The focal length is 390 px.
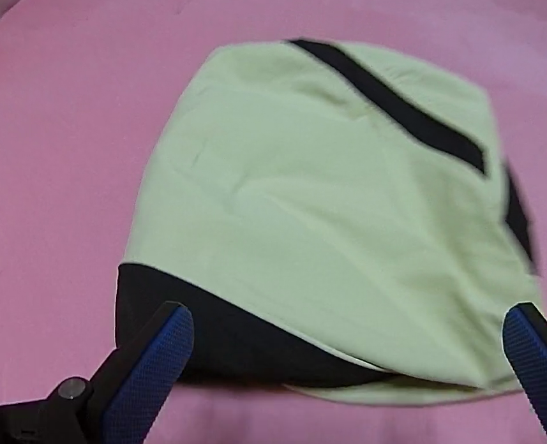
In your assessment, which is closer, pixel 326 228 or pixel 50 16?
pixel 326 228

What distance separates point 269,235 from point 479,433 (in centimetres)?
17.1

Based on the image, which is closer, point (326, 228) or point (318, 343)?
point (318, 343)

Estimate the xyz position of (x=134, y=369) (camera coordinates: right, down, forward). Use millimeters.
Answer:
(-33, 34, 82)

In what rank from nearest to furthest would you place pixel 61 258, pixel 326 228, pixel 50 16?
pixel 326 228 < pixel 61 258 < pixel 50 16

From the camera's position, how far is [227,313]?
19.0cm

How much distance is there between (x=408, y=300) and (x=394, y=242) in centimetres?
3.4

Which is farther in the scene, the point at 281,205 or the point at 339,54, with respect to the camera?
the point at 339,54

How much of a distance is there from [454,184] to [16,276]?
1.092 ft

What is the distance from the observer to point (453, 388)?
0.20 meters

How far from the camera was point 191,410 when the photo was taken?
0.685ft

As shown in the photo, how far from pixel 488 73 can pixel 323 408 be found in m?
0.49

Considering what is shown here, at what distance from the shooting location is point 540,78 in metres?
0.47

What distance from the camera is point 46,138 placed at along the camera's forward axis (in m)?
0.37

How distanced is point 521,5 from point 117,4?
92.2cm

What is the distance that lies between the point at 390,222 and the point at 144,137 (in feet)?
0.85

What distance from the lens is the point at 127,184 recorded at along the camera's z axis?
0.33 m

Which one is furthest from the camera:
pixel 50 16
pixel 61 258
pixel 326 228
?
pixel 50 16

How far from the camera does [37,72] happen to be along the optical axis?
46.4cm

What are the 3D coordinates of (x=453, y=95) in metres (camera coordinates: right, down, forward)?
(0.140, -0.100, 0.274)

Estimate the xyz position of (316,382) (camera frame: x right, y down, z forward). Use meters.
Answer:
(0.021, 0.088, 0.202)

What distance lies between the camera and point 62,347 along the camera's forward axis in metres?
0.23

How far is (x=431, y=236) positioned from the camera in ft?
0.69
